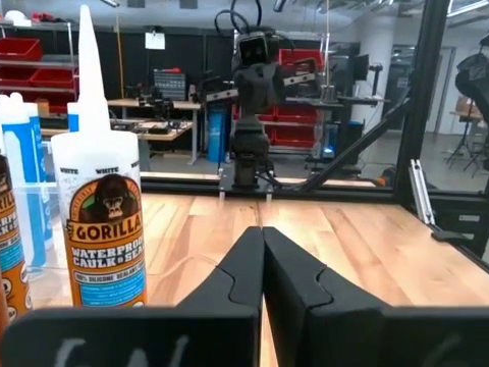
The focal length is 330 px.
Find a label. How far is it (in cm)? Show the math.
Location: (104, 243)
Edge pixels: (65, 243), (141, 239)
Span in the image = sqrt((141 - 65)**2 + (243 - 239)**2) = 76 px
True span ~ 4.5 cm
Distance = focal length * true span / span in the image = 330 * 4.5 / 76 = 19.5 cm
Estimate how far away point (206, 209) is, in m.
0.69
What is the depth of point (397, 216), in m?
0.69
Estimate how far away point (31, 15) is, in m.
4.48
